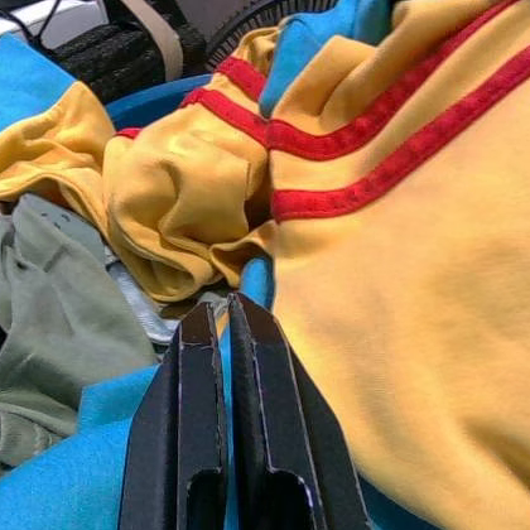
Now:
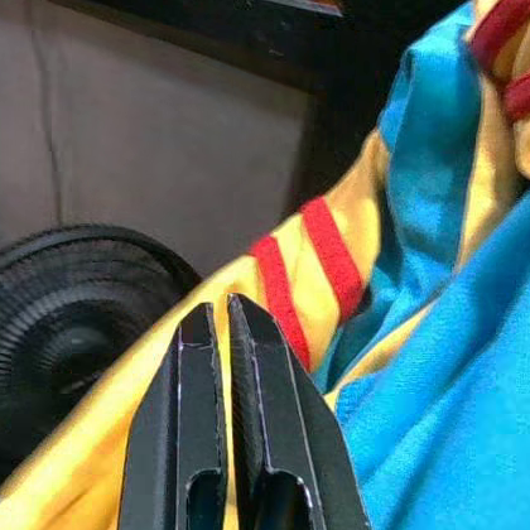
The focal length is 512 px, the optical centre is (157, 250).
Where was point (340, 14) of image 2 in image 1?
out of view
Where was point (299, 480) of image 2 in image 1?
on the gripper
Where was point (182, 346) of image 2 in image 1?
on the gripper
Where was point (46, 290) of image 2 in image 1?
hidden
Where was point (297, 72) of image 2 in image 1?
out of view
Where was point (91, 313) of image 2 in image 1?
hidden
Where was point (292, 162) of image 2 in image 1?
out of view
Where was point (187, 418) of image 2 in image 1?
on the gripper
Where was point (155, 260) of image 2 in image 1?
hidden
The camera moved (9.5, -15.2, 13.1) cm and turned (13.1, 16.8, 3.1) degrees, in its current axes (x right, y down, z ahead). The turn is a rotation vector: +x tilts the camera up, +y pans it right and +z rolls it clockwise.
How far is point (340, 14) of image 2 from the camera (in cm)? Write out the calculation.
Match in image 1: out of view, so can't triangulate
Estimated depth ≈ 30.0 cm
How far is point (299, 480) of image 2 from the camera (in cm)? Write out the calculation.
Match in image 1: it moves with the camera, so can't triangulate
Estimated depth ≈ 6.7 cm
